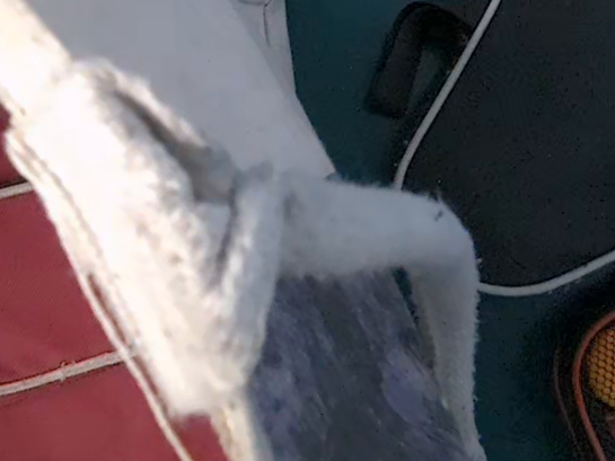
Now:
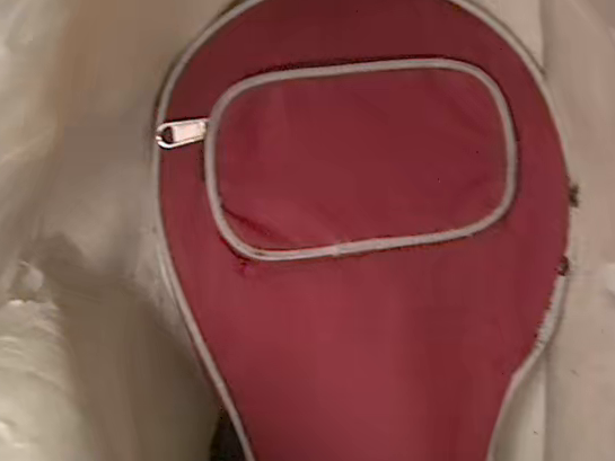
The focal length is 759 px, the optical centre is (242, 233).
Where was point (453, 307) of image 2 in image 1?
hidden
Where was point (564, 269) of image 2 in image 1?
hidden
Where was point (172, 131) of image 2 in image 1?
out of view
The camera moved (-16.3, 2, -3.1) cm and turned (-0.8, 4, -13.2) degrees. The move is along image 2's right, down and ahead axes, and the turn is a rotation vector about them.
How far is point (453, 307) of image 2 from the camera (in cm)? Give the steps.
Match in image 1: hidden, so can't triangulate
Estimated depth ≈ 37.2 cm
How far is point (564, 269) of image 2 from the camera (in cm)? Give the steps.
Match in image 1: hidden, so can't triangulate
Estimated depth ≈ 37.6 cm
